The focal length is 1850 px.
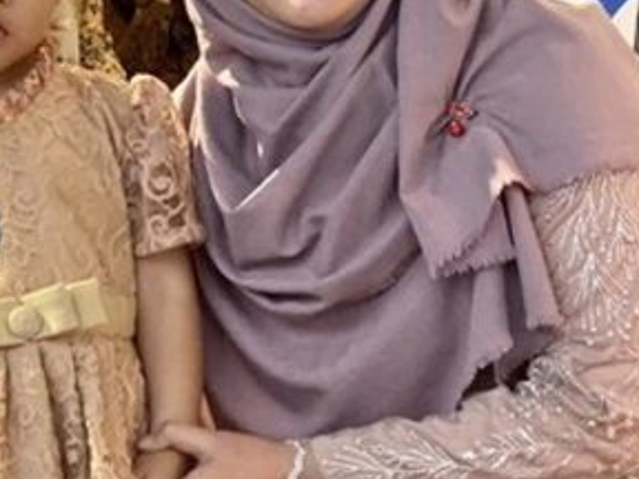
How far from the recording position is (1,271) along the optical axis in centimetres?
152

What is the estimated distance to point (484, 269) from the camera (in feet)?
4.85

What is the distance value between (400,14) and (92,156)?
29 cm

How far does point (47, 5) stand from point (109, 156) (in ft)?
0.47

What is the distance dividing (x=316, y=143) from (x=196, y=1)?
20 centimetres

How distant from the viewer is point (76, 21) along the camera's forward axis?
9.30 feet

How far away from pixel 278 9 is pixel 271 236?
0.19 meters

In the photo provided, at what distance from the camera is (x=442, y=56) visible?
4.93 ft

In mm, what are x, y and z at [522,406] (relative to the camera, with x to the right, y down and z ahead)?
(161, 133, 1490)

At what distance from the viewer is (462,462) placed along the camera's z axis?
1471 mm

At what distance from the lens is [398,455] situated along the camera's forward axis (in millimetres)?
1474

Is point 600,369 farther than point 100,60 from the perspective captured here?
No

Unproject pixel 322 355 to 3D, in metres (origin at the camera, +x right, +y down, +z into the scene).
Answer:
(0.00, 0.10, 1.54)

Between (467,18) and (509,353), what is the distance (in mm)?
278

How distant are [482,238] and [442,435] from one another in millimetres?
159

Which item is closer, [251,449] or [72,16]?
[251,449]

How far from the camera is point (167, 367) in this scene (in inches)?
60.9

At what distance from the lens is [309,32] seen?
154 centimetres

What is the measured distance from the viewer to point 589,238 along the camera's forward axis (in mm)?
1500

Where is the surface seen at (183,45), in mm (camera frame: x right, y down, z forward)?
(-317, -452, 4294)

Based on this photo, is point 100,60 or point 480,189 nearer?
point 480,189
